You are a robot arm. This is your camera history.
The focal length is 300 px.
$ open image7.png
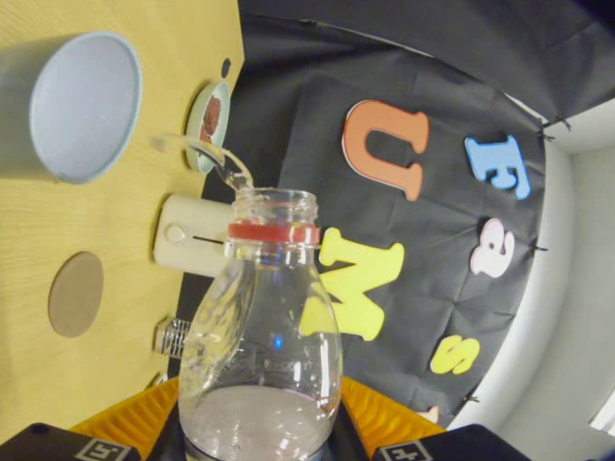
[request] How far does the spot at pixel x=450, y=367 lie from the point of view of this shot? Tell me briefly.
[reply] The spot at pixel x=450, y=367 sits about 104.7 centimetres away.
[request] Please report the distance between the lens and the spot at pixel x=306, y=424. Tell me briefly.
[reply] The spot at pixel x=306, y=424 sits about 8.1 centimetres away.
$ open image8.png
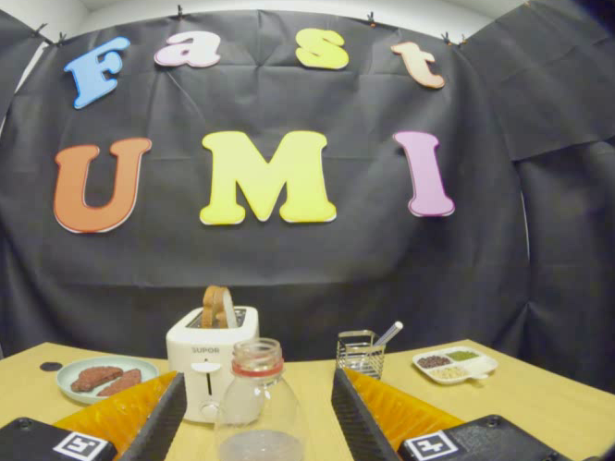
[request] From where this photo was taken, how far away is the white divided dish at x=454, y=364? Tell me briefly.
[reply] Close to 49.9 centimetres.
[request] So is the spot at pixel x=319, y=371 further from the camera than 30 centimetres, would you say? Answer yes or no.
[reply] yes
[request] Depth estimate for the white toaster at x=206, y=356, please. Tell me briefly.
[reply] I'd estimate 32.6 centimetres.
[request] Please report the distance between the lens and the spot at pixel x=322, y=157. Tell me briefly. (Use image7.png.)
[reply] 81.9 centimetres.
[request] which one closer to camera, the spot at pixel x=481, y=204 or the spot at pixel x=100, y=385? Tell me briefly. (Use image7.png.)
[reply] Closer: the spot at pixel x=100, y=385
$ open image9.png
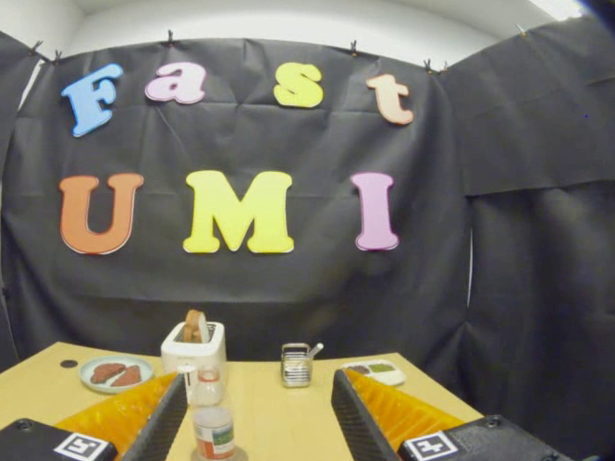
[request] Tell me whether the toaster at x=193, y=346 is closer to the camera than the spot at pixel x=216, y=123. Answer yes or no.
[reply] yes
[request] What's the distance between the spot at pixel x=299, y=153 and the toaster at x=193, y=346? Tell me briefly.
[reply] roughly 76.2 centimetres
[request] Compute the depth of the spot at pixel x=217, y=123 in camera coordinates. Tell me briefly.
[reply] Around 94.8 centimetres.
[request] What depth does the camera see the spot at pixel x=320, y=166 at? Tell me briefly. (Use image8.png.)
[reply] It's roughly 78.0 centimetres from the lens.
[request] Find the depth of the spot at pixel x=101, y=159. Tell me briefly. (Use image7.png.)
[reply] It's roughly 10.4 centimetres from the lens.
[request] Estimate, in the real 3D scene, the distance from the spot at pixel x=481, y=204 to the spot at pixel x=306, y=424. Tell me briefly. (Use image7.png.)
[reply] About 114.0 centimetres apart.
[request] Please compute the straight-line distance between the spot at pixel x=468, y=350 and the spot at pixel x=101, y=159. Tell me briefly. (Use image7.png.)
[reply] ~137.6 centimetres
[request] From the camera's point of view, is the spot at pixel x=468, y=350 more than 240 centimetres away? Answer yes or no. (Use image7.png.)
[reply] no
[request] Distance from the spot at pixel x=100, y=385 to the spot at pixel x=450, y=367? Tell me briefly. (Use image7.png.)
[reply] Just about 124.0 centimetres.
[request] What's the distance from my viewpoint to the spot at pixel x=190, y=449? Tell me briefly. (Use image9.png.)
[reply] It's roughly 34.8 centimetres from the lens.
